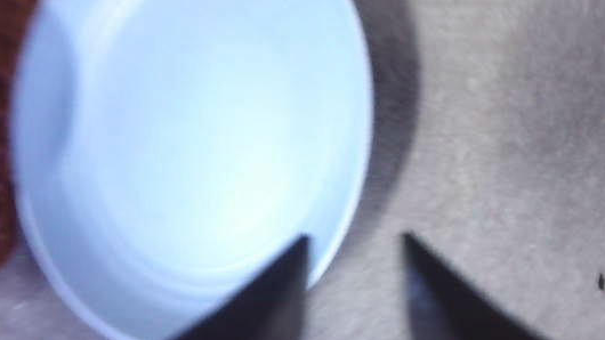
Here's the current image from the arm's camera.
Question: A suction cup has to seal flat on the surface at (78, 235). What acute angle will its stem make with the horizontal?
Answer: 40°

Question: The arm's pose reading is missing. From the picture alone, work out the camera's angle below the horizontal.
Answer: 59°

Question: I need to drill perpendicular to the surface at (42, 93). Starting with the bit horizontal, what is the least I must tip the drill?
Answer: 31°

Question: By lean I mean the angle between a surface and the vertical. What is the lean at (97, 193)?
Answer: 60°

